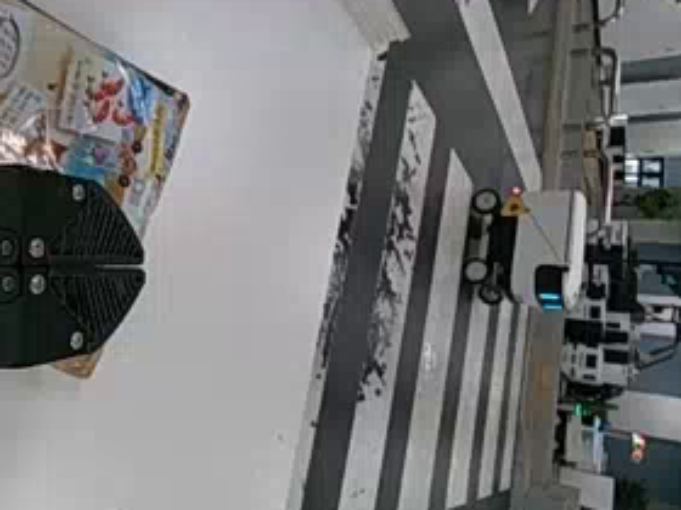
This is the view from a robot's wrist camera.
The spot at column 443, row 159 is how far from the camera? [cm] about 325.4 cm
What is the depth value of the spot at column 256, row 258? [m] about 0.452 m
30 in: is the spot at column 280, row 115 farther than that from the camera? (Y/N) N
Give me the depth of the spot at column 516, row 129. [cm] about 506.8 cm
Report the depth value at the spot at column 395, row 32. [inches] about 24.3 in
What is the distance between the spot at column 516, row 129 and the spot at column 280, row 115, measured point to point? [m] about 5.007 m
